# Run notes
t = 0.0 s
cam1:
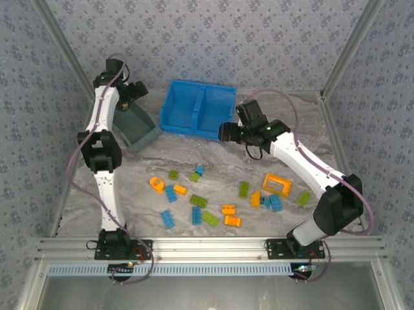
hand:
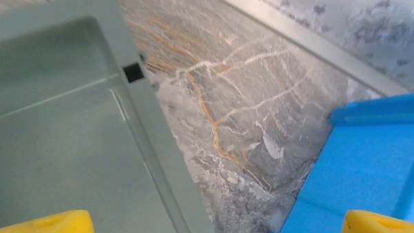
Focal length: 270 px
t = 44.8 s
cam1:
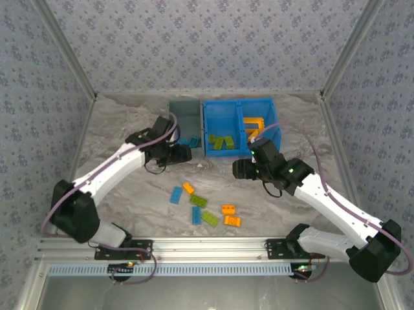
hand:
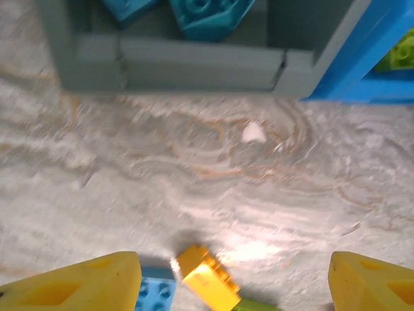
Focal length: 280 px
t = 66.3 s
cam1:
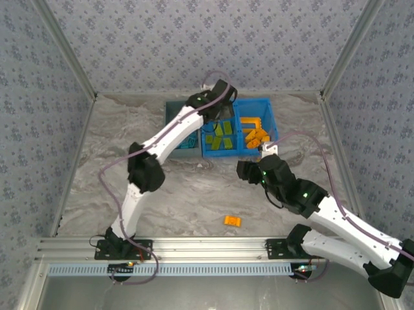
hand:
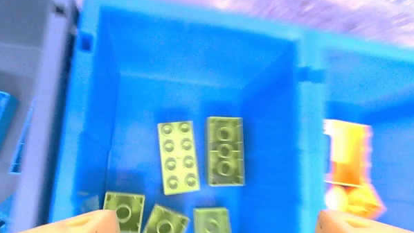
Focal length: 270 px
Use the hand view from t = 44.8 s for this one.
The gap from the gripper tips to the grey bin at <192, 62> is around 107 mm.
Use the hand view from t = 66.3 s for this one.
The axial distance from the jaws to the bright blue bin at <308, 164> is 79 mm.
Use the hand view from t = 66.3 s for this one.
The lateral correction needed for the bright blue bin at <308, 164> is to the right.
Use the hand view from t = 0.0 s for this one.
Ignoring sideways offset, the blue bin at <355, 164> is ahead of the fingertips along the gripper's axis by 116 mm.
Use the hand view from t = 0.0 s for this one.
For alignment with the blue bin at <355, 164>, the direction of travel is right.
